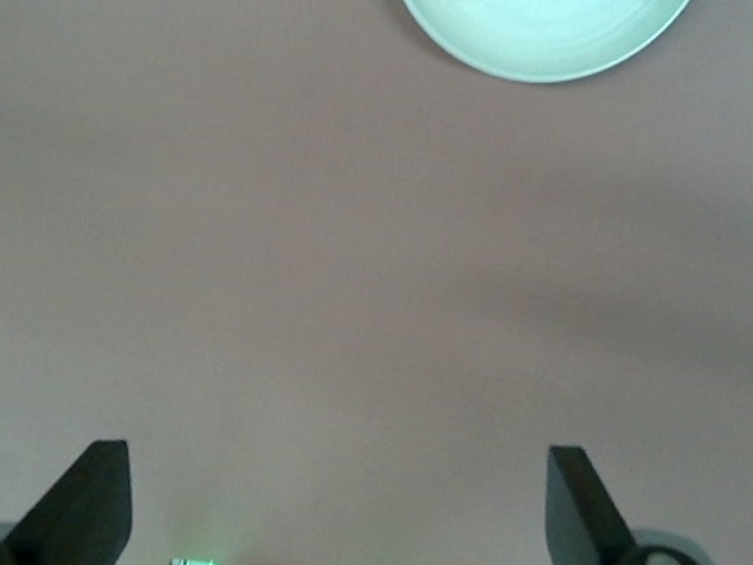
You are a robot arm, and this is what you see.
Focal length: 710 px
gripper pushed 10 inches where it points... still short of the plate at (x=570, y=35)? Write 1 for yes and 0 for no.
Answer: 1
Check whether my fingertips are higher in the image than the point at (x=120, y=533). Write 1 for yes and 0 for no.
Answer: 1
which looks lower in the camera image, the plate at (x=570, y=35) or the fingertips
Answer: the fingertips
